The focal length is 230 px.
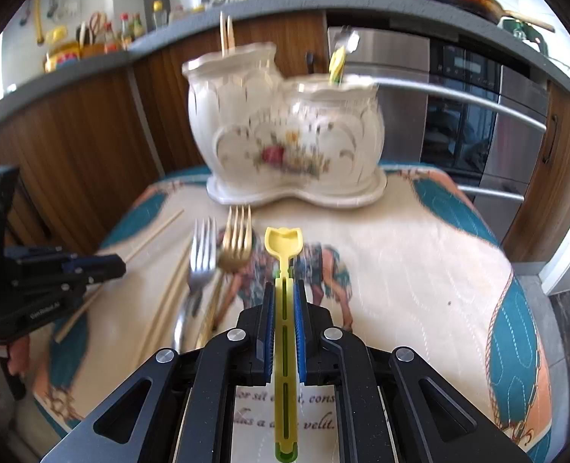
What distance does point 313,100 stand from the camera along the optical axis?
0.484 ft

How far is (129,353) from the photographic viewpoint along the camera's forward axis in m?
0.125

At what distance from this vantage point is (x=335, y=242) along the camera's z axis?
0.188 metres

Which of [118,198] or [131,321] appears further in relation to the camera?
[118,198]

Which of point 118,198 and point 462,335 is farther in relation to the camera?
point 118,198

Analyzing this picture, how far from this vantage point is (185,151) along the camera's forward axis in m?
0.541

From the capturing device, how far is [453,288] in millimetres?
135

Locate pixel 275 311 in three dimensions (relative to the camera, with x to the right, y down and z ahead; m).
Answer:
(-0.005, 0.039, 0.108)

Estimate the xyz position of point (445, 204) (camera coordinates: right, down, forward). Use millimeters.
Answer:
(170, -29, 204)

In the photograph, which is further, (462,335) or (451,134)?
(451,134)

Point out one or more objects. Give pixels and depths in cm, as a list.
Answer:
- gold fork [238, 244]: 19.7 cm
- quilted mat [418, 266]: 15.6 cm
- white flowered ceramic holder [285, 134]: 17.1 cm
- yellow plastic scoop [283, 244]: 15.1 cm
- silver fork [202, 255]: 19.5 cm

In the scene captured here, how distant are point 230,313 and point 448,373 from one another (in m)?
0.148

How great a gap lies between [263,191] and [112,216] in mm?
440

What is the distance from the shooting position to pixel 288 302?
113 millimetres

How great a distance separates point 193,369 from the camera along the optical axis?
0.067 metres

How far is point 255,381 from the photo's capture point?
2.56 inches

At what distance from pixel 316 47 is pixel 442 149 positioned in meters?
1.283

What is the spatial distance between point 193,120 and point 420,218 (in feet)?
0.730
